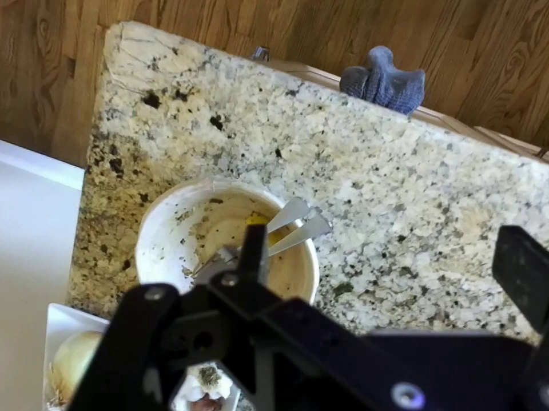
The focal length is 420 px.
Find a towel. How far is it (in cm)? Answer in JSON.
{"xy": [384, 86], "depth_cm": 53.8}
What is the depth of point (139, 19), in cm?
137.7
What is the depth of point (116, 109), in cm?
48.7
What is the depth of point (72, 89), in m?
1.499
